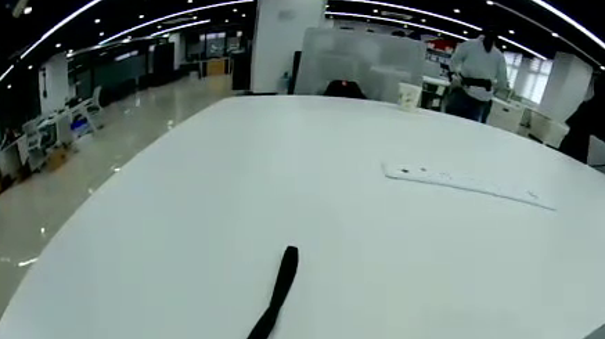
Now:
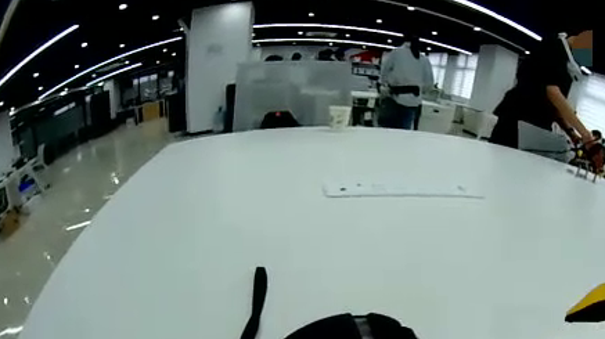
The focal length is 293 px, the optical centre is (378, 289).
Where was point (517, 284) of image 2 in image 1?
[578, 319]
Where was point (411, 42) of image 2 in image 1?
[486, 36]
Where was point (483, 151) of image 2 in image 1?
[552, 159]
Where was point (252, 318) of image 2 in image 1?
[269, 312]
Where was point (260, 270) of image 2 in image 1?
[292, 250]
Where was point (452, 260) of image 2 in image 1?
[514, 278]
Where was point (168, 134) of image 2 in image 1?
[230, 91]
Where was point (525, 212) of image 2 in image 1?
[592, 235]
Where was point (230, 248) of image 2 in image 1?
[263, 218]
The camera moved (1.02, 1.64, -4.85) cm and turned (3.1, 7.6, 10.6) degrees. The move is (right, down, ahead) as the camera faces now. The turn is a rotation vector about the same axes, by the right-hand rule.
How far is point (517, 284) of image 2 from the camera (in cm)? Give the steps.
In image 1: (578, 319)
Lens distortion: too large to triangulate
Depth ≈ 32.5 cm
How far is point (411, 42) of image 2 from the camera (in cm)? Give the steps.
In image 1: (486, 36)
Lens distortion: too large to triangulate
Depth ≈ 199.9 cm
